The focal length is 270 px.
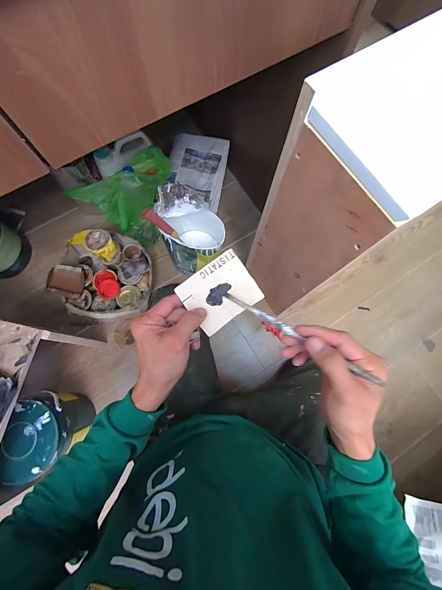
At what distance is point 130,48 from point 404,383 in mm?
974

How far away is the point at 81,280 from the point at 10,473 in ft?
1.510

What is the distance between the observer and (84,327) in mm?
832

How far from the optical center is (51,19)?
0.682 ft

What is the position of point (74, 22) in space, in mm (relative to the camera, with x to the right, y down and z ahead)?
(-118, -218, 216)

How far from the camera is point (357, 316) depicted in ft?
2.772

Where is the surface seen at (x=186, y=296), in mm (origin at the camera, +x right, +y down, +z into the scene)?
(-43, 2, 337)

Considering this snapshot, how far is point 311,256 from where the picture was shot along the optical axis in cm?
47.9

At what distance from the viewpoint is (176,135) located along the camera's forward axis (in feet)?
2.753

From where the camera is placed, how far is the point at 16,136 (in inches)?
10.42

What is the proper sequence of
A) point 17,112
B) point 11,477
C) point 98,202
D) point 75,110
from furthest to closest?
point 98,202
point 11,477
point 75,110
point 17,112

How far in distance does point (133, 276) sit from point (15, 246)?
37.1 centimetres

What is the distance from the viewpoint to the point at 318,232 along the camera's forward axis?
1.396 ft

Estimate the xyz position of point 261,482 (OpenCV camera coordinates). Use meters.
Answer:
(0.051, 0.237, 0.341)

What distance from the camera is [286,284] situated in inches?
24.92

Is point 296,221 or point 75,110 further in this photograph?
point 296,221

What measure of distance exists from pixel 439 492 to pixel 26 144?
112.2 cm

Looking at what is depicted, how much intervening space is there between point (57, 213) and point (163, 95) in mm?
796

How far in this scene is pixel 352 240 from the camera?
0.365 meters

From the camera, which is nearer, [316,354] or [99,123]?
[316,354]

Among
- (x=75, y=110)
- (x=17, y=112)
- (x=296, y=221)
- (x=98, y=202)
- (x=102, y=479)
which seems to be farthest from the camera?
(x=98, y=202)

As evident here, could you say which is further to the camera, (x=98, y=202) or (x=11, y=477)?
(x=98, y=202)

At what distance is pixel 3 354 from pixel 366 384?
59.8 centimetres
